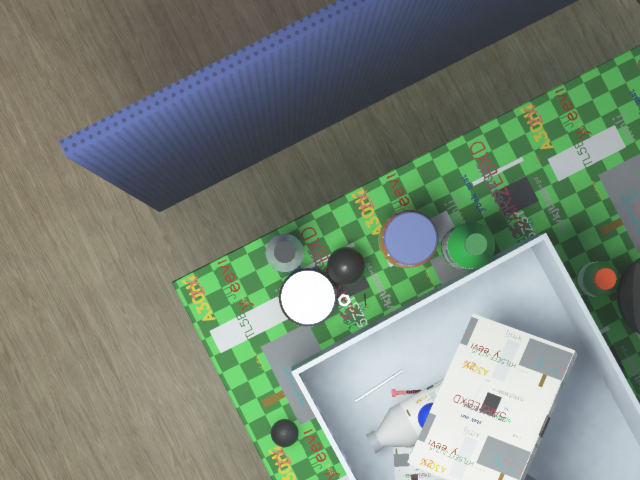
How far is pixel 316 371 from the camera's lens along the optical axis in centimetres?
269.3

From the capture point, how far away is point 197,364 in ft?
11.839

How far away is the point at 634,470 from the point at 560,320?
0.245 meters

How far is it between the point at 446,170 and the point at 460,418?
1.256ft

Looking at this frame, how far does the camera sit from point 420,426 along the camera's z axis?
2607mm

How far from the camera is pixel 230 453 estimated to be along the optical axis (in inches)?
141.92

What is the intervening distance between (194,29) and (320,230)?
103.8 cm

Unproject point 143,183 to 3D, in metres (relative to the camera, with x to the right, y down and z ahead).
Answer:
(-0.276, -0.088, 2.876)

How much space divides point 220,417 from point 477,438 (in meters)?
1.150

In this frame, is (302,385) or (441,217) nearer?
(302,385)

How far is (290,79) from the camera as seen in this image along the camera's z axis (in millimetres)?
2477

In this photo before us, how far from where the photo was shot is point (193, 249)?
3.615 m

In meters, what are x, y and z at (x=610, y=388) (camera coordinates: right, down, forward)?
(0.423, 0.216, 2.674)

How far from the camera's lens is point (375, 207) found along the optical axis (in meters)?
2.704

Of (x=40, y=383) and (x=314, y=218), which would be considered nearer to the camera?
(x=314, y=218)

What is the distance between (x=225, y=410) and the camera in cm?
360.7
